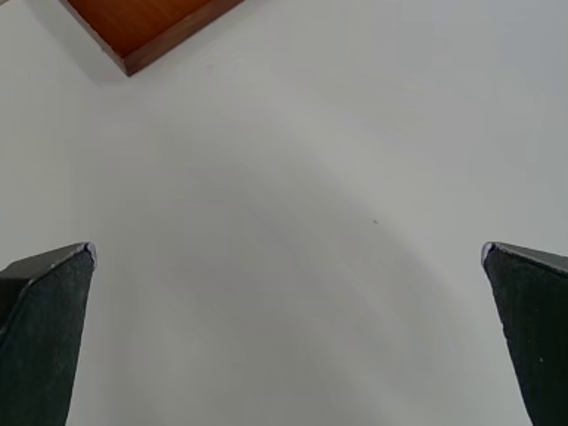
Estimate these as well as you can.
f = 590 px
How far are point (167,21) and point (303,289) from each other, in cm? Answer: 11.3
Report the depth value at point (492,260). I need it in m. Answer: 0.105
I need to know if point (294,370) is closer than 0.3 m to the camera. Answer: Yep
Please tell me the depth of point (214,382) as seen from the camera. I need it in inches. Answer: 6.0
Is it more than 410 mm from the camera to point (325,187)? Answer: Nope
